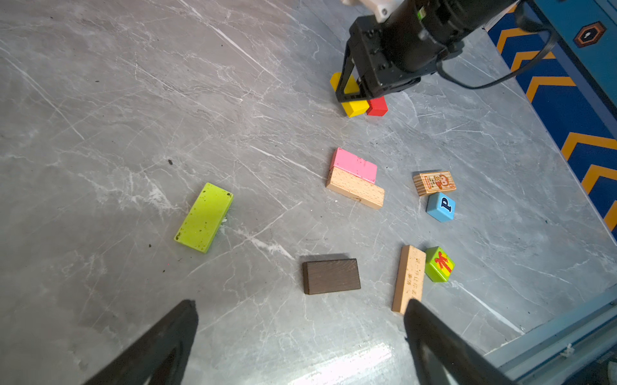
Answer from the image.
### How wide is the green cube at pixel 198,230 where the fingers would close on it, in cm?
3.1 cm

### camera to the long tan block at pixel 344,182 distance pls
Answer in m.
0.273 m

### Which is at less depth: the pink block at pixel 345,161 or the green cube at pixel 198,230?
the green cube

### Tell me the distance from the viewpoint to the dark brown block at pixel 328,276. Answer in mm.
227 mm

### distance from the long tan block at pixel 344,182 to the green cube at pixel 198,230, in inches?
6.8 in

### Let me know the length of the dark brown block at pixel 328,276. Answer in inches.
2.4 in

